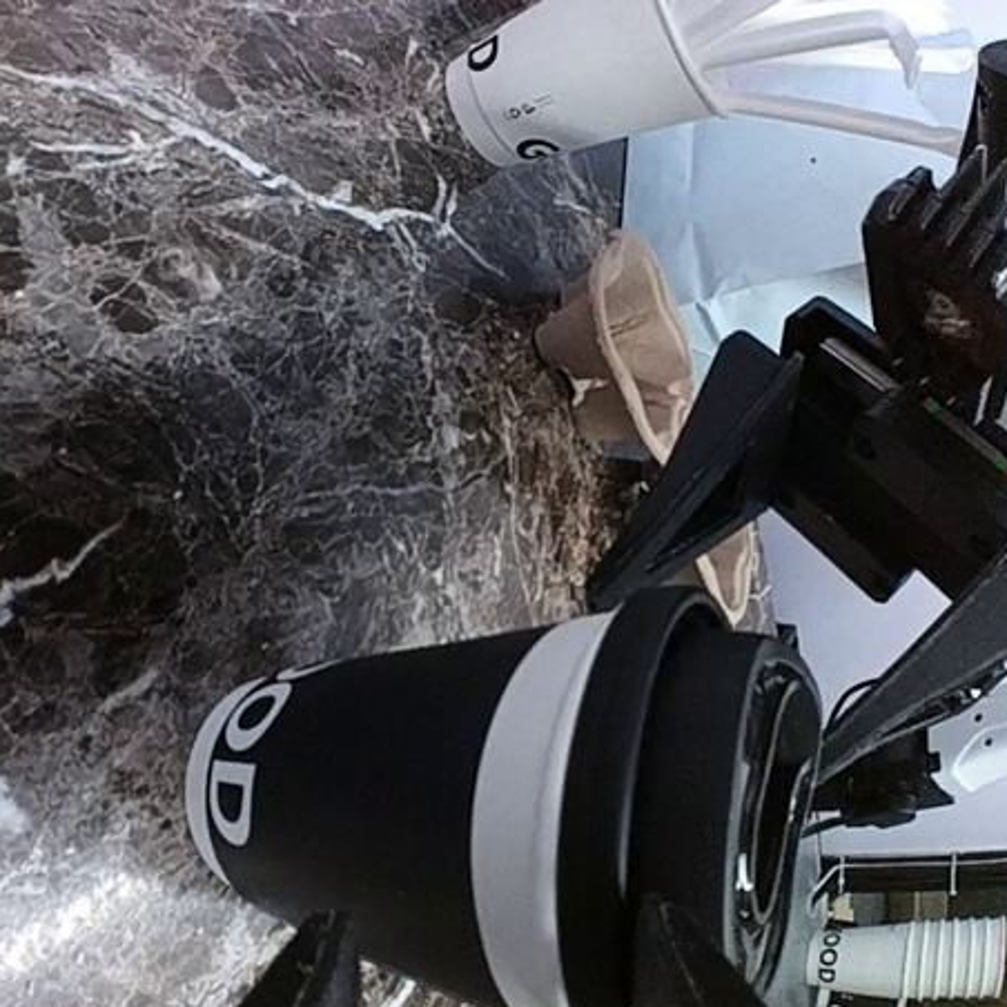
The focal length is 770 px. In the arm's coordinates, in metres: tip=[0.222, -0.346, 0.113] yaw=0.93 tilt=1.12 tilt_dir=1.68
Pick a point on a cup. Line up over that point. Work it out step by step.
Cup: at (489, 796)
Going straight down, the gripper lands at: (113, 845)
Gap right in the image ≈ 0.011 m
Gap up in the image ≈ 0.019 m
Image right, in the arm's axes = (cos(yaw), sin(yaw)) = (cos(0.93), sin(0.93)) = (0.598, 0.802)
Image up, in the arm's axes = (-sin(yaw), cos(yaw)) = (-0.802, 0.598)
Move = gap right * image right + gap up * image up = 0.011 * (0.598, 0.802) + 0.019 * (-0.802, 0.598) = (-0.009, 0.020) m
Goal = tip + move = (0.222, -0.346) + (-0.009, 0.020) = (0.213, -0.326) m
Distance to move = sqrt((-0.009)^2 + 0.020^2) = 0.022 m
Lined up to begin with (within 0.02 m)? 0.022 >= 0.02, so no
